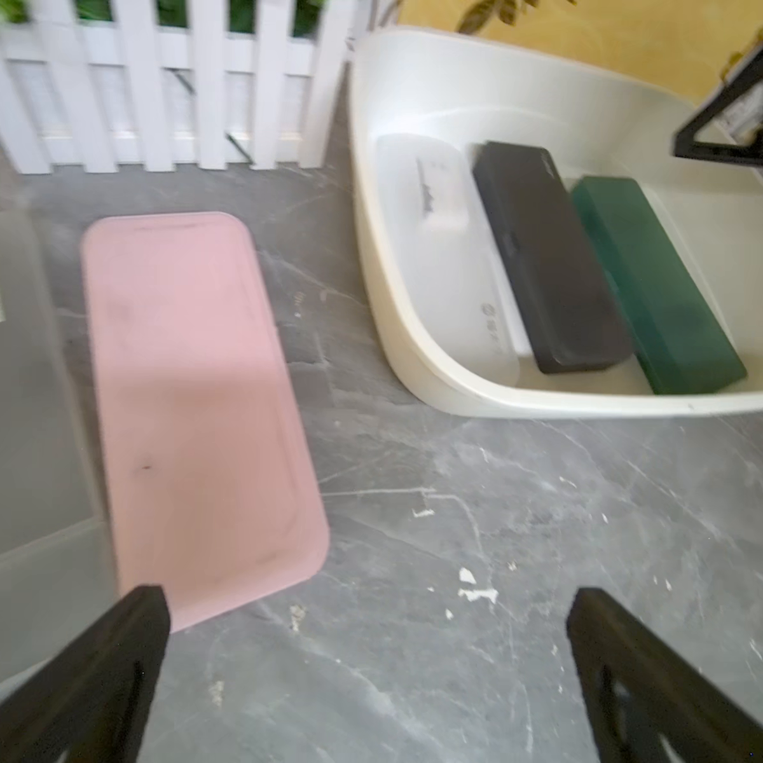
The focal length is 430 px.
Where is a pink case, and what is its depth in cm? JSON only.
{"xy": [219, 522], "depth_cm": 19.2}
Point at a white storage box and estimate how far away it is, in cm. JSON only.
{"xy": [461, 91], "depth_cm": 34.8}
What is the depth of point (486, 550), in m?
0.250
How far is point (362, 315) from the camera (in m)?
0.293
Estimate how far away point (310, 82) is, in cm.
27.7
